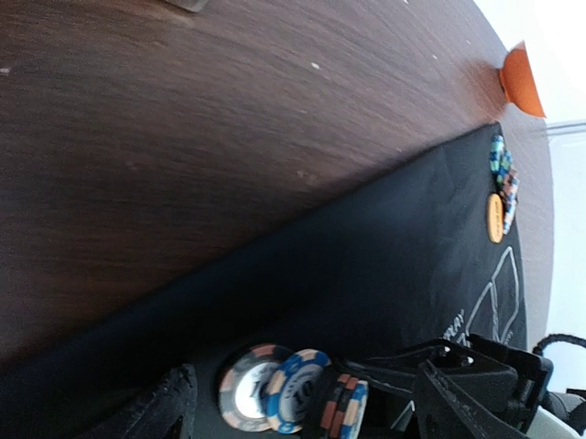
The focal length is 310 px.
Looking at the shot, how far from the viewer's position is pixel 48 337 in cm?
6.8

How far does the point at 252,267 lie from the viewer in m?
0.109

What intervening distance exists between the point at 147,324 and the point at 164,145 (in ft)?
0.192

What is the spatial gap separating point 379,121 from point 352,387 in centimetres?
13.5

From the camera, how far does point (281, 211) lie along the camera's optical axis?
0.397 ft

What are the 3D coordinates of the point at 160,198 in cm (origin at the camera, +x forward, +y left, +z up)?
(9.3, 4.6, 1.0)

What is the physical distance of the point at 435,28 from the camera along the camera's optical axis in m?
0.219

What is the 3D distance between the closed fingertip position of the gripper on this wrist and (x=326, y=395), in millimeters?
28

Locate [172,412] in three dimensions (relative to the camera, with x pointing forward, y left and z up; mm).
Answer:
(75, 38, -54)

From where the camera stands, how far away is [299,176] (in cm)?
12.7

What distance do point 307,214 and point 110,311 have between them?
83mm

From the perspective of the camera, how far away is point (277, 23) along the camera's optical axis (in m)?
0.120

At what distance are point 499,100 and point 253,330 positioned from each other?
402 mm

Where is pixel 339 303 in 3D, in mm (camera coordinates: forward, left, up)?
(133, -17, -33)

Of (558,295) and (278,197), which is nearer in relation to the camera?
(278,197)

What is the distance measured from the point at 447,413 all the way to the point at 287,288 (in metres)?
0.073

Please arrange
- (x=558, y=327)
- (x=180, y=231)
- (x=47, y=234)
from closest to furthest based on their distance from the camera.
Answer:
(x=47, y=234), (x=180, y=231), (x=558, y=327)

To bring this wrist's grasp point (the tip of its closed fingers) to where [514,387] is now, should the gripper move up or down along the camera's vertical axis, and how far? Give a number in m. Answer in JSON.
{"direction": "down", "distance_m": 0.019}

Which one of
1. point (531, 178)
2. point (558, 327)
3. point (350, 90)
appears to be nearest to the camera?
point (350, 90)

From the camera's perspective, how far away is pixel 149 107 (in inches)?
3.52

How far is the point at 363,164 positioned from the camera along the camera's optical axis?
0.151m

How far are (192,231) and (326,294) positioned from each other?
2.44 inches

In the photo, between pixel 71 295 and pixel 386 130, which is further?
pixel 386 130

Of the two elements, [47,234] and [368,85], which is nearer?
[47,234]

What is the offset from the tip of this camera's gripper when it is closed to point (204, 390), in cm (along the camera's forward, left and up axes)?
(0.2, 3.5, -0.6)

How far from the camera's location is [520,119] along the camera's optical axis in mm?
397

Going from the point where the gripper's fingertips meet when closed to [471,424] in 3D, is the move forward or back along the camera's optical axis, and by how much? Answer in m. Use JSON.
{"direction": "back", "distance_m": 0.039}
